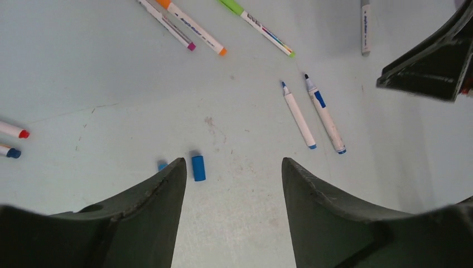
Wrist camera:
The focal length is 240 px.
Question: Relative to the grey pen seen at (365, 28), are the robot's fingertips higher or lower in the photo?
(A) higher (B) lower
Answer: B

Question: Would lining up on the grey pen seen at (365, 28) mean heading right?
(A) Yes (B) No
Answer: A

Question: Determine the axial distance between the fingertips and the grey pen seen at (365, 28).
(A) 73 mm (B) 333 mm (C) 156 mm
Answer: B

